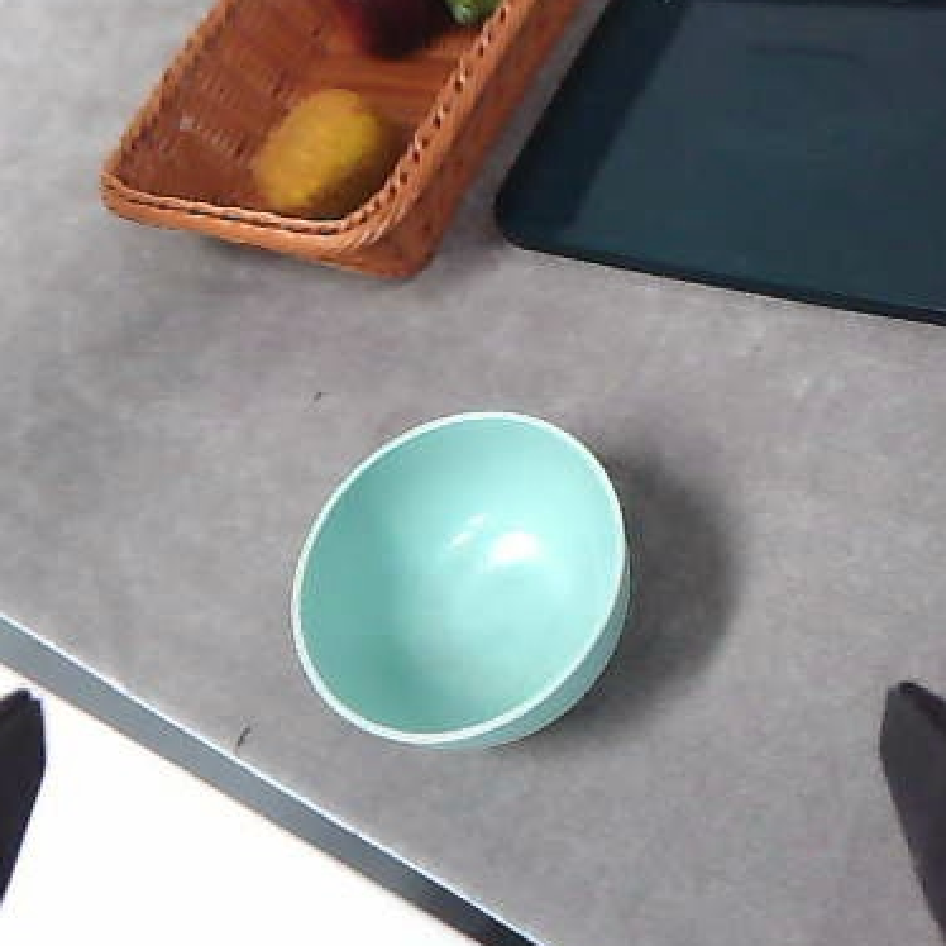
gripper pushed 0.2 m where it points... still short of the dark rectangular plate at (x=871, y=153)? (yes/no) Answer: yes
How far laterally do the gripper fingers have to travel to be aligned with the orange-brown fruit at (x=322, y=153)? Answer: Around 0.064 m left.
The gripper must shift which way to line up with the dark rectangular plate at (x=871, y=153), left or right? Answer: I'm going with right.
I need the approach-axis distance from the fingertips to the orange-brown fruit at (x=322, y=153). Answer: Roughly 0.432 m.
